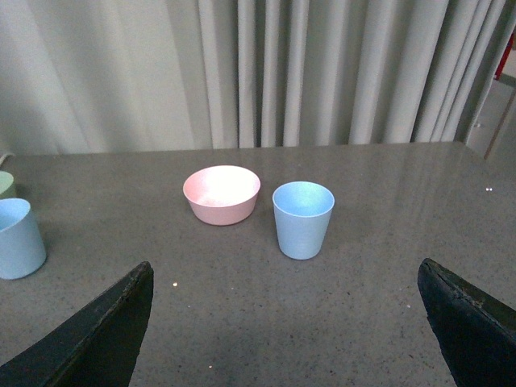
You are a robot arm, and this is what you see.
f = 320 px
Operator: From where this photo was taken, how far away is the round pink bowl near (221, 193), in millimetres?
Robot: around 561 millimetres
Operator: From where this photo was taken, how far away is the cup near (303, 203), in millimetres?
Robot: around 447 millimetres
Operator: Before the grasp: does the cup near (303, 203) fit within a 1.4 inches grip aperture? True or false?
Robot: false
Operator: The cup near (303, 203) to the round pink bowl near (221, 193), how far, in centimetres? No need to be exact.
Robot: around 17 centimetres
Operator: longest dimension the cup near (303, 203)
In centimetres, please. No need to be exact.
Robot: around 10 centimetres
